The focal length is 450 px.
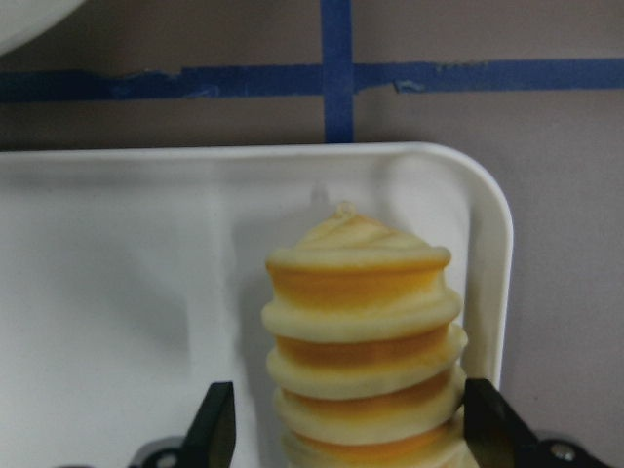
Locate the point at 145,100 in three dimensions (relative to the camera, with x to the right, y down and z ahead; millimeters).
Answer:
(-57, -43, 150)

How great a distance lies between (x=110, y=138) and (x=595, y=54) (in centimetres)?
16.4

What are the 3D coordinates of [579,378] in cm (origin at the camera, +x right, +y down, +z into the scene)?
(10.3, 5.8, 17.7)

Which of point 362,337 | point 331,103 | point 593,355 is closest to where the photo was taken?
point 362,337

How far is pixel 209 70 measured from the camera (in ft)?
0.485

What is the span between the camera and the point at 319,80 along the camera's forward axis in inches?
5.86

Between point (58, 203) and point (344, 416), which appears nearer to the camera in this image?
point (344, 416)

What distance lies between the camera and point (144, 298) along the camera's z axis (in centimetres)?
16.6

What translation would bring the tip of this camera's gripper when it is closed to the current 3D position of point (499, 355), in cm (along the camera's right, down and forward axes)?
(5.4, -1.6, 0.1)

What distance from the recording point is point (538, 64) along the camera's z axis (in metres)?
0.148

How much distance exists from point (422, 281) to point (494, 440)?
48mm

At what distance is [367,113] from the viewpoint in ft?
0.496

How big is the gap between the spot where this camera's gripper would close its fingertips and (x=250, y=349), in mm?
41

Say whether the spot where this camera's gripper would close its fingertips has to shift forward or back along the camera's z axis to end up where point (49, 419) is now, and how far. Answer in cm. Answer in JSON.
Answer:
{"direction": "forward", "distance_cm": 1.9}

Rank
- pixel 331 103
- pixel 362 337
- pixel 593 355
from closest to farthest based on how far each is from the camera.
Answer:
pixel 362 337 < pixel 331 103 < pixel 593 355

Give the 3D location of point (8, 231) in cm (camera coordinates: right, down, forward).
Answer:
(-11.0, 0.0, 15.9)

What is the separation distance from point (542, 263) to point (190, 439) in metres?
0.132

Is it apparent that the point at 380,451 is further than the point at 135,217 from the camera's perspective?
No

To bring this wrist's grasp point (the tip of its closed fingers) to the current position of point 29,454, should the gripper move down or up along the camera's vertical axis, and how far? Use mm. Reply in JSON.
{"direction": "down", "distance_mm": 32}

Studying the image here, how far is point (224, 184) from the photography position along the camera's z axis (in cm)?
15.5

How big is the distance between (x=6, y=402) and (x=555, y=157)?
226 millimetres

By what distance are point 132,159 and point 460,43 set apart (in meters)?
0.114

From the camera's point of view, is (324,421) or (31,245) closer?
(324,421)

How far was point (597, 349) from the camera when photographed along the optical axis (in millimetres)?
174

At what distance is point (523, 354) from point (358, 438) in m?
0.081

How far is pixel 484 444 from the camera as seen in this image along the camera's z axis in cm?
13.2

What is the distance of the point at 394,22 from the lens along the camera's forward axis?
0.144 m
